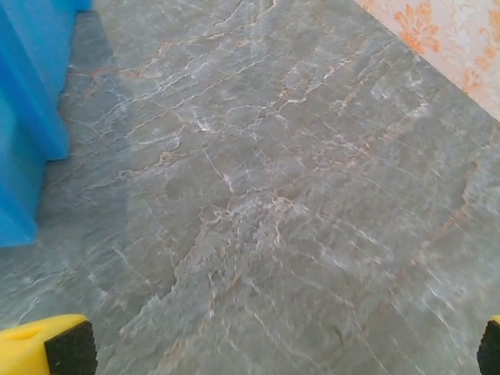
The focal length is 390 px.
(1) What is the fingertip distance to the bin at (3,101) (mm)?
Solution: 144 millimeters
